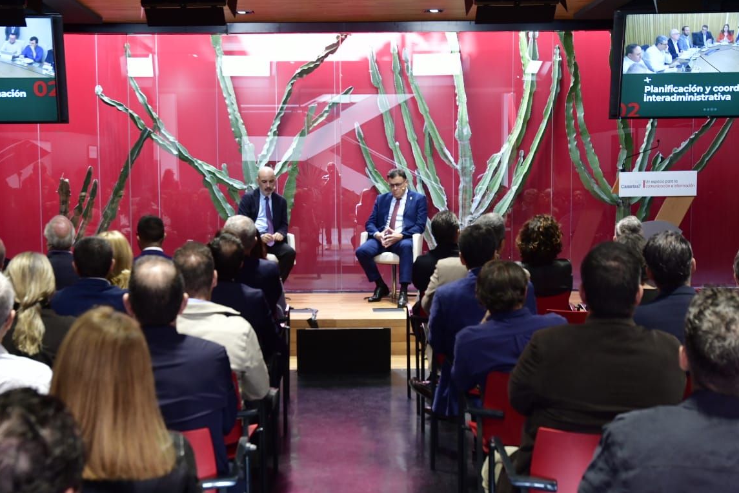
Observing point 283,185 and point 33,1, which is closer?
point 33,1

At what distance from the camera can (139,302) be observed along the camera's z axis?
262 centimetres

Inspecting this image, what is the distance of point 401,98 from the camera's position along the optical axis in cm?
926

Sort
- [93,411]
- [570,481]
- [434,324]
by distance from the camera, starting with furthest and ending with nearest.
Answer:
[434,324]
[570,481]
[93,411]

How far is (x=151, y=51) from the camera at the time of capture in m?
9.04

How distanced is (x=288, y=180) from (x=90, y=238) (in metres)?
5.59

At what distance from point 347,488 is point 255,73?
5877mm

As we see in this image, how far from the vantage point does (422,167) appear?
9.31m

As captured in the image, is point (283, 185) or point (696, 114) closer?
point (696, 114)

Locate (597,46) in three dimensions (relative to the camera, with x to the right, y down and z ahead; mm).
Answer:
(2415, -2117, 9239)

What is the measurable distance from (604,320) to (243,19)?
6.47m

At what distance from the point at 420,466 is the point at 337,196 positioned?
5096 millimetres

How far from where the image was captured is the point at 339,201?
9.34 m

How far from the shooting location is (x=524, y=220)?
9.40 metres

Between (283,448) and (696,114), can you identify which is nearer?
(283,448)

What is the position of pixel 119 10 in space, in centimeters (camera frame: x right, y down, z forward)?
(-231, -217, 785)

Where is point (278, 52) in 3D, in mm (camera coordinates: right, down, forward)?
(-970, -2066, 9112)

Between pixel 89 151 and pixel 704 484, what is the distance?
838cm

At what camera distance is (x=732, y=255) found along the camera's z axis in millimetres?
9303

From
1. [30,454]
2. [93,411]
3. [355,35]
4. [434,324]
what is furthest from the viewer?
[355,35]

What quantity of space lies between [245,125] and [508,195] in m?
2.93

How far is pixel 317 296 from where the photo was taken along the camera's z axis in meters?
9.02

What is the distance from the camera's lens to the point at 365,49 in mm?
9175
